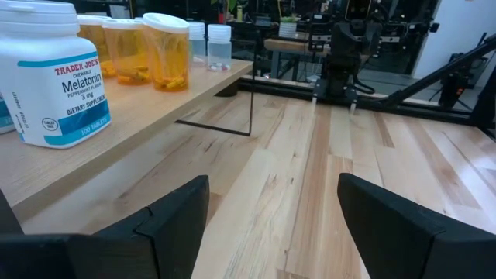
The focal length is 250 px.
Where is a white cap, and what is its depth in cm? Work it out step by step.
Position in the image: (160, 22)
Opposite edges: (143, 18), (187, 27)
Apparent size = sqrt((187 - 143)^2 + (27 - 18)^2) = 45 px
Physical size: about 4.2 cm
Depth = focal length * physical size / apparent size = 250 * 4.2 / 45 = 23.3 cm
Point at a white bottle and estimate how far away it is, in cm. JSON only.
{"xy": [50, 77], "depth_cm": 14.1}
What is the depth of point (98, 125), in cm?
18.0
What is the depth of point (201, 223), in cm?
9.3
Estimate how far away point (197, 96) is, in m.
0.272
